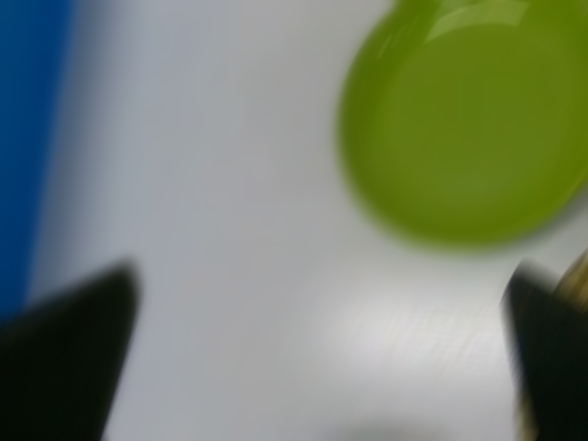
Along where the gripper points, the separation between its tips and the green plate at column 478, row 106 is 0.17 m.
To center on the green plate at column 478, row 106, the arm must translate right.
